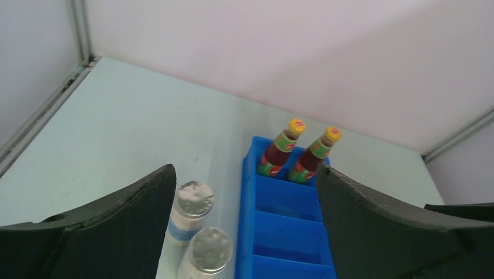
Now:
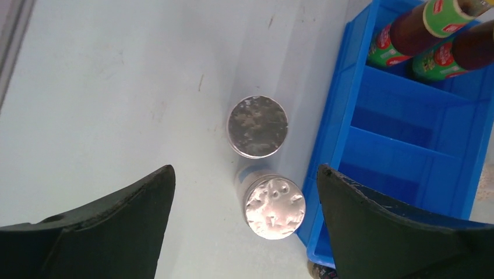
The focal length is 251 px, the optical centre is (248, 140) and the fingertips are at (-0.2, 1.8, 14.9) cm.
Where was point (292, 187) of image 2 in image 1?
[222, 234]
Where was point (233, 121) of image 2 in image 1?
[180, 196]
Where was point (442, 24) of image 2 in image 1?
[284, 145]
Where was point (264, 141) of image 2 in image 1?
[200, 207]
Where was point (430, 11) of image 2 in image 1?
[277, 141]
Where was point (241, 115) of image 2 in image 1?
[185, 191]
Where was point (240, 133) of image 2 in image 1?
[185, 202]
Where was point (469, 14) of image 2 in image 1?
[292, 139]
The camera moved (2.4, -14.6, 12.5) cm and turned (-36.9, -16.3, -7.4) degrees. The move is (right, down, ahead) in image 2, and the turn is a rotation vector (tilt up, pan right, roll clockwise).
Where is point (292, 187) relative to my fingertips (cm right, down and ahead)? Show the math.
Same point in image 1: (222, 234)
Lens distortion: small
With the camera's turn undone = (222, 234) rotated by (36.9, 16.3, 7.4) degrees = (295, 66)
Disparity in y = 66 - 187 = -121 px
Pixels from centre = 66 - 140 = -74 px
Depth = (focal length * move down - pixels from centre * move ahead) / disparity = (251 * (-14.6) - (-74) * 12.5) / (-121) = (-3664.6 - (-925)) / (-121) = -2739.6 / (-121) = 22.6 cm
Right of the camera = (x - centre x) * depth / focal length = (292 - 248) * 22.6 / 251 = 4.0 cm
Down from the camera = (y - centre y) * depth / focal length = (187 - 140) * 22.6 / 251 = 4.2 cm
From the fingertips = (right, down, depth) - fingertips = (4.0, 4.2, 22.6) - (-0.2, 1.8, 14.9) = (4.2, 2.4, 7.7) cm
Between the fingers? no
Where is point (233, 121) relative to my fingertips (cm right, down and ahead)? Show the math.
Same point in image 1: (180, 196)
Lens distortion: small
With the camera's turn undone = (180, 196) rotated by (36.9, 16.3, 7.4) degrees = (257, 22)
Disparity in y = 22 - 121 = -99 px
Pixels from centre = 22 - 140 = -118 px
Depth = (focal length * move down - pixels from centre * move ahead) / disparity = (251 * (-14.6) - (-118) * 12.5) / (-99) = (-3664.6 - (-1475)) / (-99) = -2189.6 / (-99) = 22.1 cm
Right of the camera = (x - centre x) * depth / focal length = (233 - 248) * 22.1 / 251 = -1.3 cm
Down from the camera = (y - centre y) * depth / focal length = (121 - 140) * 22.1 / 251 = -1.7 cm
From the fingertips = (right, down, depth) - fingertips = (-1.3, -1.7, 22.1) - (-0.2, 1.8, 14.9) = (-1.1, -3.5, 7.2) cm
Between the fingers? no
